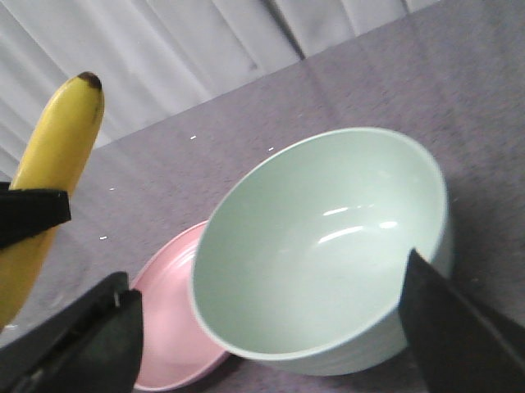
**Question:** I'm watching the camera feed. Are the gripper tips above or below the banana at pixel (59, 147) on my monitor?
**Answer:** below

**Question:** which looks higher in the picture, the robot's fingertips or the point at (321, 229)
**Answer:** the point at (321, 229)

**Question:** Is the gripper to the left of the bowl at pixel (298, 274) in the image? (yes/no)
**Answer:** yes

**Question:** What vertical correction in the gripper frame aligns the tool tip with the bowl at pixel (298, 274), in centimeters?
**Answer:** down by 13 cm

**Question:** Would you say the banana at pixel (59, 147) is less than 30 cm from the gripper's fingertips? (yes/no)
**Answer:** yes

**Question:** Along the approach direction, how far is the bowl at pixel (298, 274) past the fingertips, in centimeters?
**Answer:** about 22 cm

